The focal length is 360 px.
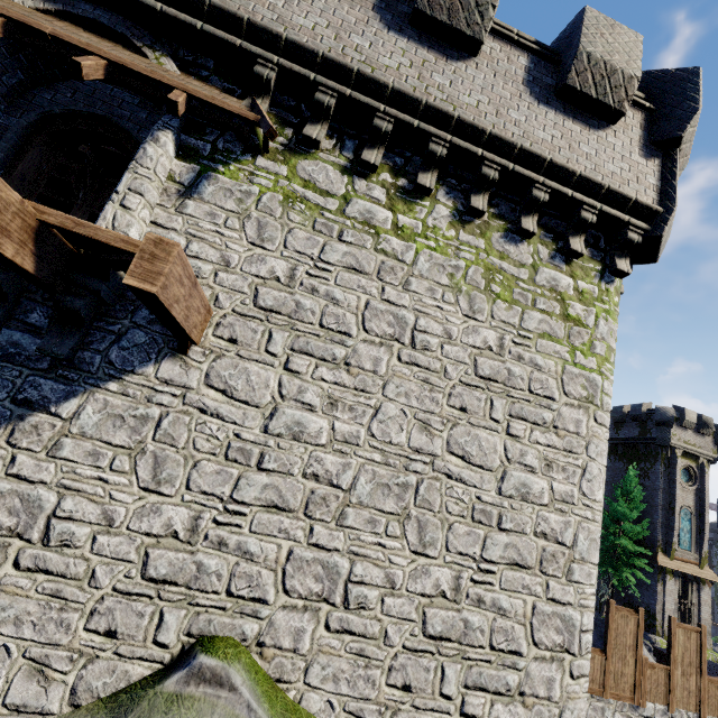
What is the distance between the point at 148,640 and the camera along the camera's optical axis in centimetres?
400

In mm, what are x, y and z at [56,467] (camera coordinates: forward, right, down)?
(4168, -3510, 1257)

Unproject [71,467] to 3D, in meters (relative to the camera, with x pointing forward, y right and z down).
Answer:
(4.20, -3.37, 1.27)

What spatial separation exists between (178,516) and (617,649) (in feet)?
38.4

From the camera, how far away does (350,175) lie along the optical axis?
5.95 meters

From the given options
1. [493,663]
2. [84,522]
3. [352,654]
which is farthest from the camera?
[493,663]

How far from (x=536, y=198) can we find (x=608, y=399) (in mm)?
3747

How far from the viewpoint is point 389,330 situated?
18.0 feet

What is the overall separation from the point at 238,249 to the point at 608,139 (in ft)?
23.6

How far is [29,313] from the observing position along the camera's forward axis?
446cm

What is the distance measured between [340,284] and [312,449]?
2464 millimetres

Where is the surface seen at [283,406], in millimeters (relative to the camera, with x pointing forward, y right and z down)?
(4883, -1030, 648)

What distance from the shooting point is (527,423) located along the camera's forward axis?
5.65m

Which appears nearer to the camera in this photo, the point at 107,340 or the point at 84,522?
the point at 84,522

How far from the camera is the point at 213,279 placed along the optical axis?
5.06 m

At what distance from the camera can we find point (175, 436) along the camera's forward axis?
14.8 feet

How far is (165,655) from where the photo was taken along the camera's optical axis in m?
4.00

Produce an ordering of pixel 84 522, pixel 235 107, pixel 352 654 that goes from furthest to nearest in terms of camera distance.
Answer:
pixel 235 107 > pixel 352 654 > pixel 84 522

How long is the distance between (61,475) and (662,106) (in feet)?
39.1

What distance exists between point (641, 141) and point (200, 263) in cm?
853

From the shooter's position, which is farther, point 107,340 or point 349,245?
point 349,245

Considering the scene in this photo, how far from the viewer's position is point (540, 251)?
6484mm

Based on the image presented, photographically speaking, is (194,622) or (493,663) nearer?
(194,622)
